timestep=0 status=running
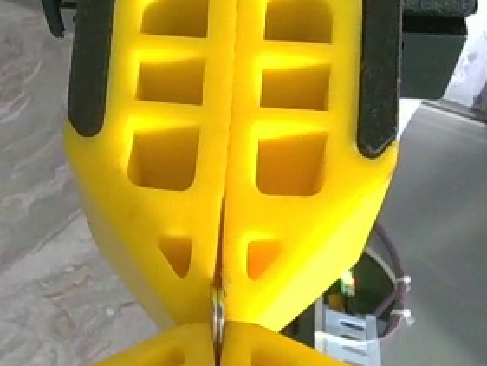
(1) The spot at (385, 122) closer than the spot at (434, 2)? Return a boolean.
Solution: true
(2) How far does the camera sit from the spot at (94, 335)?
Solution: 0.423 meters
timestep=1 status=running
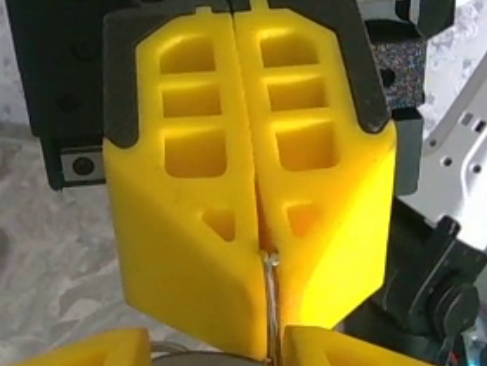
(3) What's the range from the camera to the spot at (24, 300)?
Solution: 0.556 meters
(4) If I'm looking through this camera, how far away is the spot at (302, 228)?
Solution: 0.106 meters
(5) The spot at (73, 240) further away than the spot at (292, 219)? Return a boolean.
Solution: true
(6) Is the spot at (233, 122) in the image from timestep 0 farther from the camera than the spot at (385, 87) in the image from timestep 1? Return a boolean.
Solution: false
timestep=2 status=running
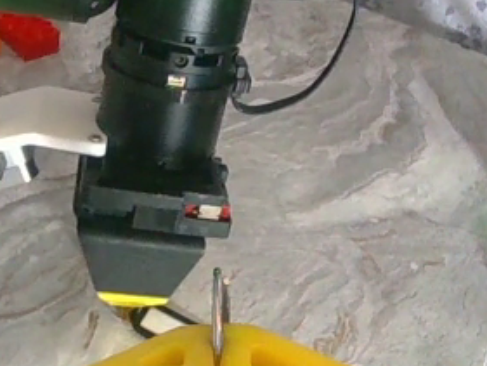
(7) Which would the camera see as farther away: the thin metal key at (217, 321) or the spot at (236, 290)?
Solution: the spot at (236, 290)
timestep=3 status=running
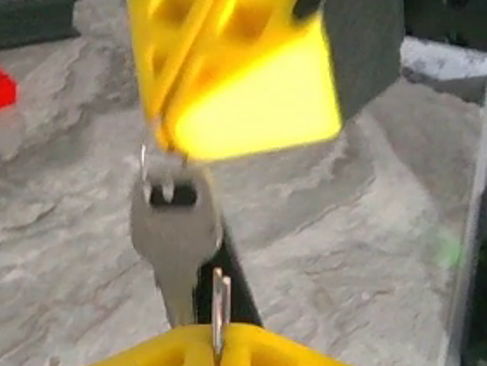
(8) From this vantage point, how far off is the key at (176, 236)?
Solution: 0.147 meters
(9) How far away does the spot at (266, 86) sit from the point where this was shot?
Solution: 0.138 meters
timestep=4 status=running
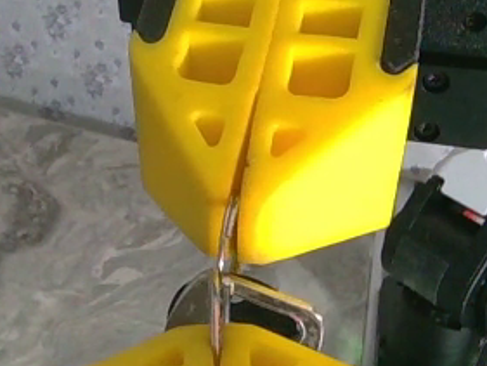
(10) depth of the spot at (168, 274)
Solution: 0.587 meters
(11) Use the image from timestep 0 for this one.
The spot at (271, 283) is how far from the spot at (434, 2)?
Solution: 0.080 meters
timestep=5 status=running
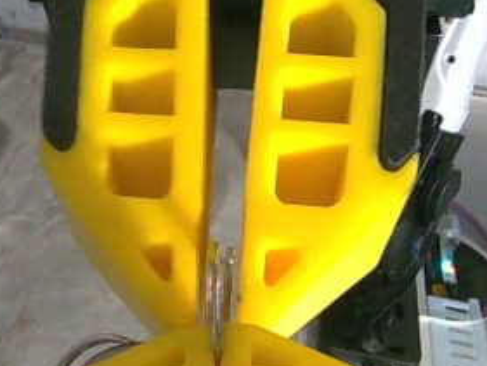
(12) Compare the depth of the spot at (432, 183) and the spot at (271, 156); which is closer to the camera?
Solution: the spot at (271, 156)
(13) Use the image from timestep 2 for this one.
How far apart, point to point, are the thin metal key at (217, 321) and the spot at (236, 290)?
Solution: 0.313 meters
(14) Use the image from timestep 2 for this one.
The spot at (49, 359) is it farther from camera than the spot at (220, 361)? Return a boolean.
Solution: true
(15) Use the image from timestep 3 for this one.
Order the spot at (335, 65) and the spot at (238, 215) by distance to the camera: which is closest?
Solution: the spot at (335, 65)
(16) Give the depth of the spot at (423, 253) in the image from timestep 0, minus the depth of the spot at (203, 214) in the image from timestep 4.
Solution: 0.465 meters
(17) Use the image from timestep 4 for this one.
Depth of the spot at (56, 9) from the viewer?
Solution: 0.816 meters
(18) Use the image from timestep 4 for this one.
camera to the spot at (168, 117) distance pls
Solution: 0.110 meters
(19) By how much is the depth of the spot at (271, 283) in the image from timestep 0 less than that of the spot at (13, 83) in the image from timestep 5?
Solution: 0.591 meters
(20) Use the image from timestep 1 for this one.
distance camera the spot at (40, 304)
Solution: 0.554 meters
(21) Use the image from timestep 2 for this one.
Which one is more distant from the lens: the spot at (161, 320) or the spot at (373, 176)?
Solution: the spot at (373, 176)
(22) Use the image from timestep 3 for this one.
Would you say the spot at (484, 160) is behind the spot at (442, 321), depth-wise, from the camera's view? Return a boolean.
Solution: true
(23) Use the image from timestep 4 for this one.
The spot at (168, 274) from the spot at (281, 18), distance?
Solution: 0.485 meters
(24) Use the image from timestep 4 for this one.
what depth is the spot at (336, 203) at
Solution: 0.114 meters
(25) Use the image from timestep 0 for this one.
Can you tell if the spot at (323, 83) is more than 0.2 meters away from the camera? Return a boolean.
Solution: false
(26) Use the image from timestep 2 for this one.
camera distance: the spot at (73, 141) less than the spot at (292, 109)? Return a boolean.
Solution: true
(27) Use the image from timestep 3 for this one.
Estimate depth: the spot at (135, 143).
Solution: 0.536 meters
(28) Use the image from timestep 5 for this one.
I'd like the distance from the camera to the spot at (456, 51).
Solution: 0.422 meters
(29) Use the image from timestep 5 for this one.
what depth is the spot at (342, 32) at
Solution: 0.111 meters
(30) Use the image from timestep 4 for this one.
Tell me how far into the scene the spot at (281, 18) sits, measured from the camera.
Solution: 0.119 meters
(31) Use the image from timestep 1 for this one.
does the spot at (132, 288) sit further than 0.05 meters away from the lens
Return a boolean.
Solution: true
